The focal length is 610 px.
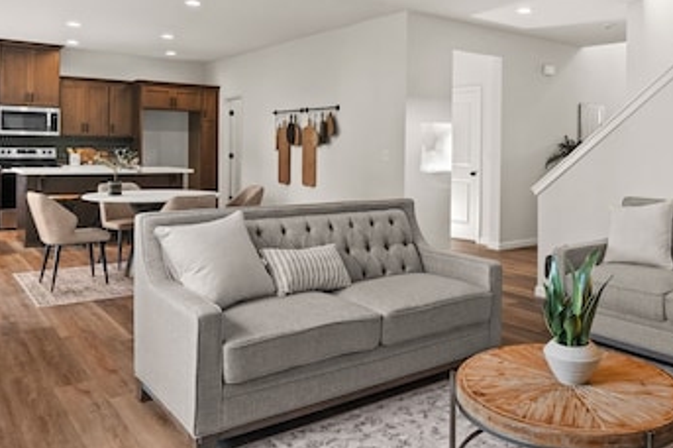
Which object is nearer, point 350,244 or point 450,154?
point 350,244

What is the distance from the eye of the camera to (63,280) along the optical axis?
6022mm

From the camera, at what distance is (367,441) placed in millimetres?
2720

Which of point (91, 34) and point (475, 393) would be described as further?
point (91, 34)

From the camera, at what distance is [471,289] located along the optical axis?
10.7 feet

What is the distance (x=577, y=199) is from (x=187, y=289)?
122 inches

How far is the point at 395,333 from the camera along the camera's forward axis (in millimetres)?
2977

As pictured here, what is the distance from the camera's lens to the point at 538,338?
13.0 feet

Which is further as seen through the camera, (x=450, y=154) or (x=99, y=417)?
(x=450, y=154)

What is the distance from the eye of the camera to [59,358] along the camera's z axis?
3.95 m

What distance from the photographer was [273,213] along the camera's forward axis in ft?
11.5

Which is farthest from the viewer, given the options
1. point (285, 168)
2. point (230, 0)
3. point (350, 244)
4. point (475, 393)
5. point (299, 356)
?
point (285, 168)

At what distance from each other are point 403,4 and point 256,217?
11.3 feet

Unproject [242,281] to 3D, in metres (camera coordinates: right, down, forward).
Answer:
(-0.42, 0.26, 3.02)

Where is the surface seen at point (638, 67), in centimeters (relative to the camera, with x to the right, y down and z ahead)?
(295, -152, 549)

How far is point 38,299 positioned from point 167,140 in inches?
238

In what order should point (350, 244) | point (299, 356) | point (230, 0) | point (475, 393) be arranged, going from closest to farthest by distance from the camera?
point (475, 393), point (299, 356), point (350, 244), point (230, 0)

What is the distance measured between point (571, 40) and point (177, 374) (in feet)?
21.8

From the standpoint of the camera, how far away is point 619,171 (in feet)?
14.1

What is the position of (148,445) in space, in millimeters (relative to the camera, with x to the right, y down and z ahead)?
(-755, 903, 2835)

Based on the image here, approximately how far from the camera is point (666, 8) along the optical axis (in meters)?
5.20

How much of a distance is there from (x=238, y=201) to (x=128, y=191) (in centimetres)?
112

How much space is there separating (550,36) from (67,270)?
5935 millimetres
